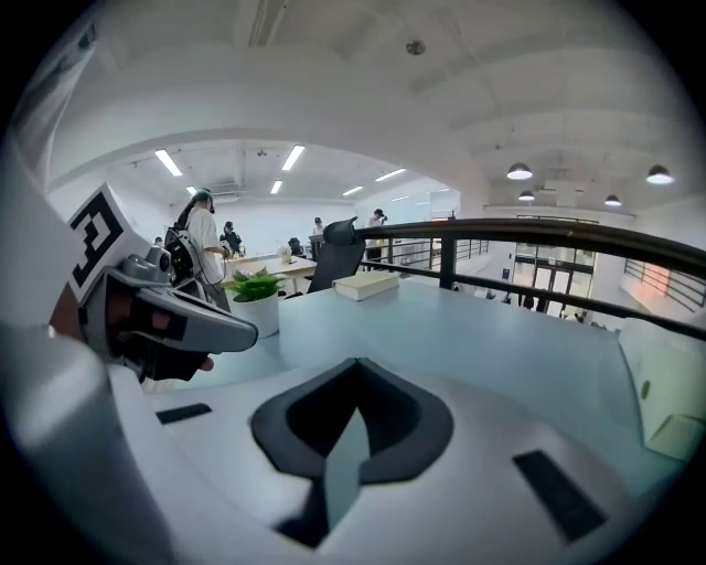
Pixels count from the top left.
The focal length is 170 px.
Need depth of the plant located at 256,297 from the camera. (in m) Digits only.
0.330
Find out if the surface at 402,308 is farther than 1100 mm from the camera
no
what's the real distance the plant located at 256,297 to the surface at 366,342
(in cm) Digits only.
25.7
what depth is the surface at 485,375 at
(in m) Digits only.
0.202
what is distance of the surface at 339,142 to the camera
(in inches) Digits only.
69.6
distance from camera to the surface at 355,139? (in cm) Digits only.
186.8
